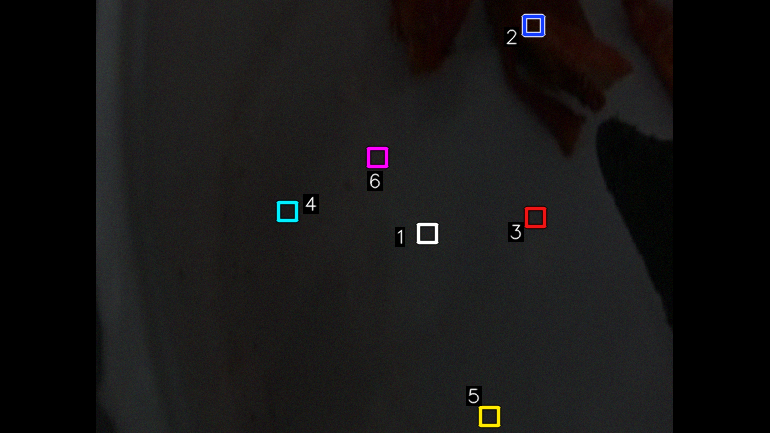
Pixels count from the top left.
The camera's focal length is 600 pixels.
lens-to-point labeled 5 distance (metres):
0.176
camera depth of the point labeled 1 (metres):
0.184
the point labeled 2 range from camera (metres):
0.189
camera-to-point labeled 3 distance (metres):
0.196
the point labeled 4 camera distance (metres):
0.173
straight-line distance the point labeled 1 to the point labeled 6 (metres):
0.023
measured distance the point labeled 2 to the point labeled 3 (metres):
0.045
